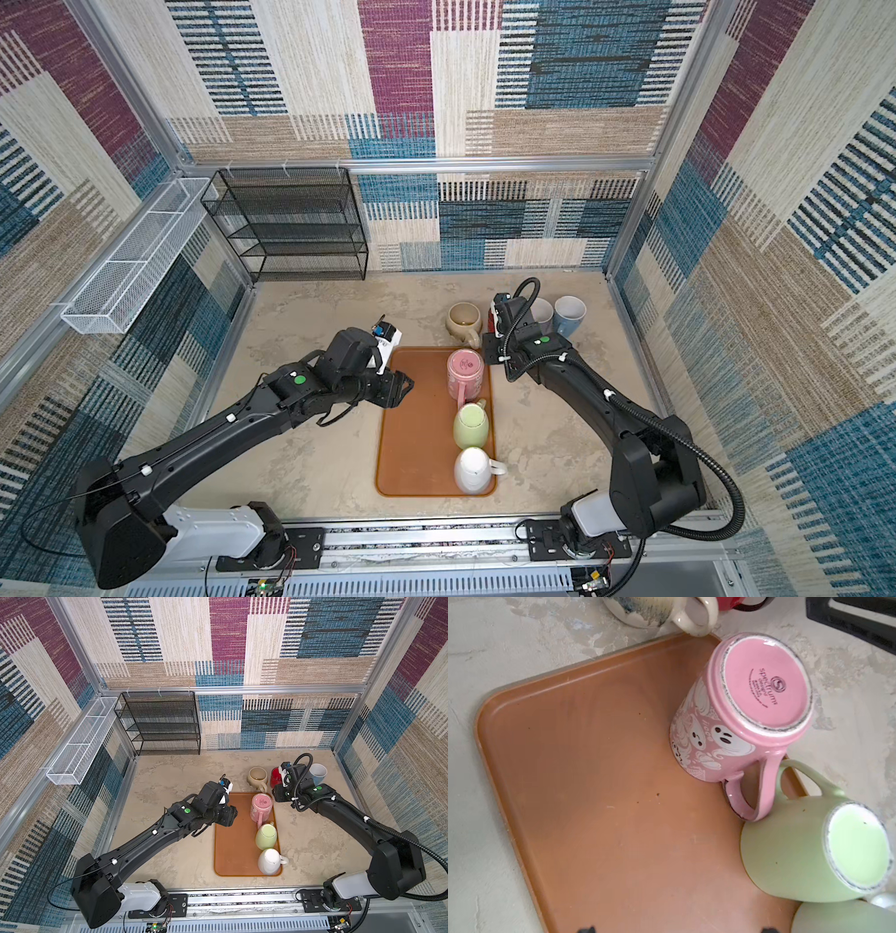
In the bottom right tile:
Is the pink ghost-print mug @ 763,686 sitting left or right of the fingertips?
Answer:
right
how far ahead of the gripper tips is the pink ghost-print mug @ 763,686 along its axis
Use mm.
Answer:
148
